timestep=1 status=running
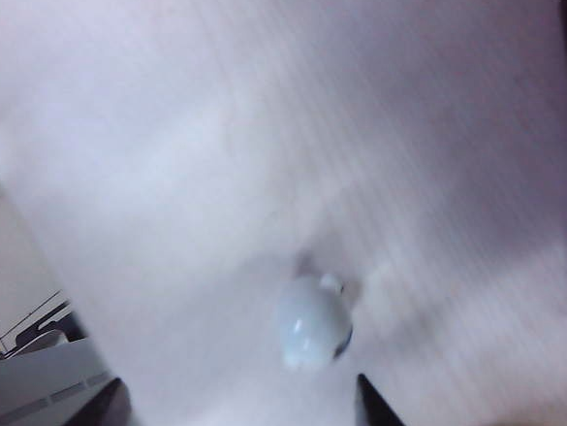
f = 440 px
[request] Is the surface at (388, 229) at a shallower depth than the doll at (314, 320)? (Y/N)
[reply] N
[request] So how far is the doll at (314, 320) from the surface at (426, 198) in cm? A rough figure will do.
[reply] The Euclidean distance from the doll at (314, 320) to the surface at (426, 198) measures 6 cm.
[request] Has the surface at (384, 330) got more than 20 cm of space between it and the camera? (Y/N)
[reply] N
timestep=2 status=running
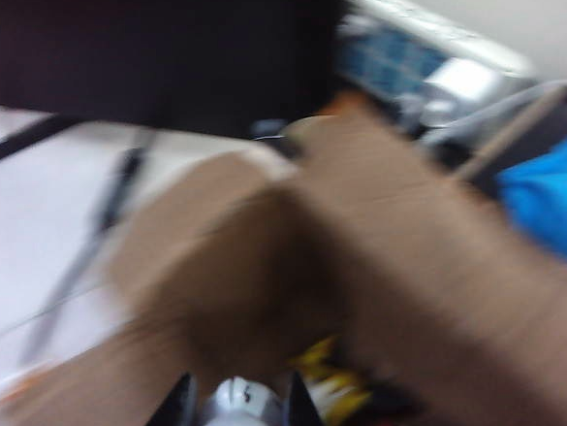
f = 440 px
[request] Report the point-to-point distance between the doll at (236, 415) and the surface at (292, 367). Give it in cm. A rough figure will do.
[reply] The segment joining the doll at (236, 415) and the surface at (292, 367) has a length of 20 cm.
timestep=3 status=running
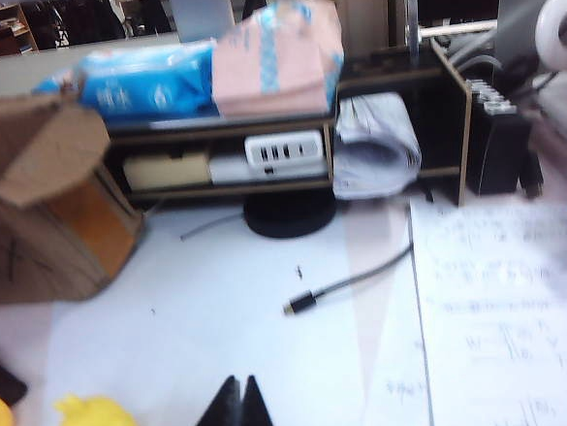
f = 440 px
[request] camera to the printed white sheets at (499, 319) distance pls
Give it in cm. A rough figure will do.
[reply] The depth at the printed white sheets at (499, 319) is 32 cm.
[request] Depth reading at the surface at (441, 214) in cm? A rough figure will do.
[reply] The distance from the camera to the surface at (441, 214) comes out to 44 cm.
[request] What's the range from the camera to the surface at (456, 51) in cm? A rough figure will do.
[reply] From where the picture was taken, the surface at (456, 51) is about 68 cm away.
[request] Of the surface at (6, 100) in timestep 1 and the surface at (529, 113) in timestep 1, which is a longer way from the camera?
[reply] Of the two, the surface at (6, 100) in timestep 1 and the surface at (529, 113) in timestep 1, the farther is the surface at (6, 100) in timestep 1.
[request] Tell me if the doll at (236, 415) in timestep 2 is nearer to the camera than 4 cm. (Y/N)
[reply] N
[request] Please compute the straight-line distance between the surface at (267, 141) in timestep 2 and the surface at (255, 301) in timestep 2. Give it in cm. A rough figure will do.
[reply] The actual distance between the surface at (267, 141) in timestep 2 and the surface at (255, 301) in timestep 2 is close to 15 cm.
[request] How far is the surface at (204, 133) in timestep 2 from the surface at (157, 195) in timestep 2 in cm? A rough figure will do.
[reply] Measured in 3D, the distance from the surface at (204, 133) in timestep 2 to the surface at (157, 195) in timestep 2 is 15 cm.
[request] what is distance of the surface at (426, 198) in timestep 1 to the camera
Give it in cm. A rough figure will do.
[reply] The z-distance from the camera to the surface at (426, 198) in timestep 1 is 14 cm.
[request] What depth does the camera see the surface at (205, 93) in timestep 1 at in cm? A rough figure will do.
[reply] From the lens, the surface at (205, 93) in timestep 1 is about 16 cm away.
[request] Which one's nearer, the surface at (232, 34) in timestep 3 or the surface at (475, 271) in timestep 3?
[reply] Of the surface at (232, 34) in timestep 3 and the surface at (475, 271) in timestep 3, the camera is closer to the surface at (475, 271) in timestep 3.
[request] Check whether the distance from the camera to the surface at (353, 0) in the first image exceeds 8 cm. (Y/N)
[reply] Y
